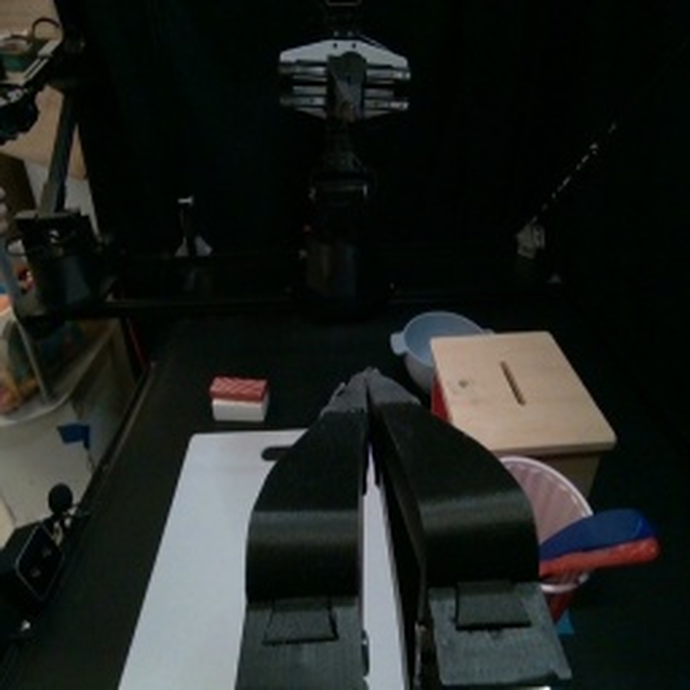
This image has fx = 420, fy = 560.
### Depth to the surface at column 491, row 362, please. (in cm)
approximately 51.8cm

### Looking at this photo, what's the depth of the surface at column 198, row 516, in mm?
approximately 480mm

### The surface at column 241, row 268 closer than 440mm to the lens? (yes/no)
no

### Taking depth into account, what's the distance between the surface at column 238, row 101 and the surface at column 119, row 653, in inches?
approximately 28.6in

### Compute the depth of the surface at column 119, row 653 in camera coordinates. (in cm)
approximately 37.5cm

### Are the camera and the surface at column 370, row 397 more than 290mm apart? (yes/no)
no

